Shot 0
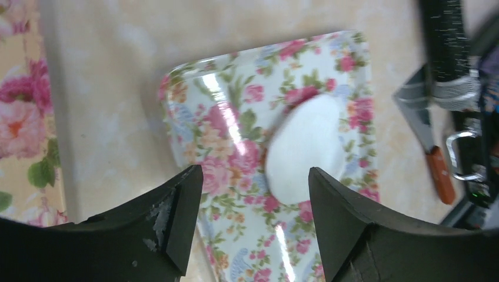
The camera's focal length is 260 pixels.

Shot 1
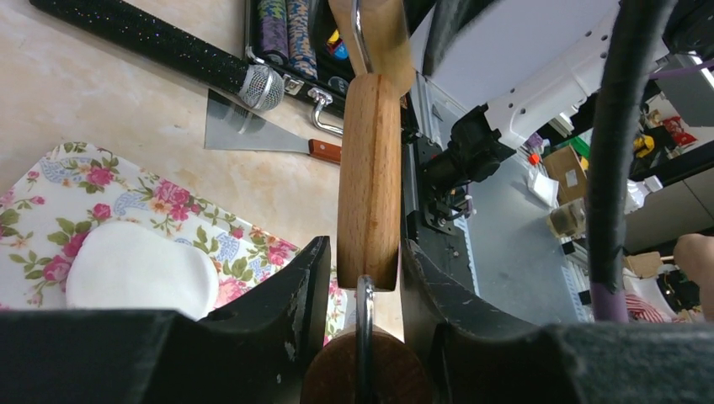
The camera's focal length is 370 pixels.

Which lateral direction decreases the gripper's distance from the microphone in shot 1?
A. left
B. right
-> A
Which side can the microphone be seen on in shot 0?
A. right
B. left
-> A
